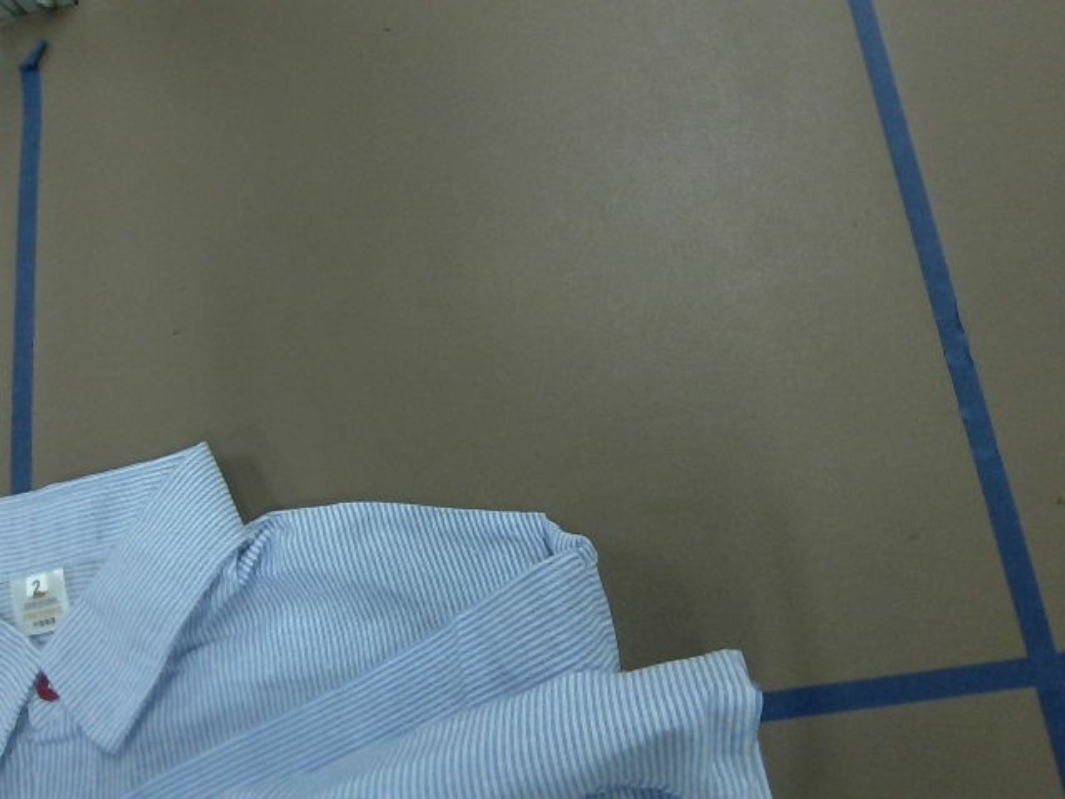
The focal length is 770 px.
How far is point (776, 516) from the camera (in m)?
0.293
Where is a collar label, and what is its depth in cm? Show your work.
Pixel: (39, 595)
Edge pixels: (35, 574), (45, 634)
Size in the image = √((45 − 35)² + (634 − 574)²) = 61 px
True size ≈ 2.5 cm
Depth = focal length × true size / size in the image = 770 × 2.5 / 61 = 31.6 cm
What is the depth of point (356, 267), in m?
0.339
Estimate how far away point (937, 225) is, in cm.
31.3
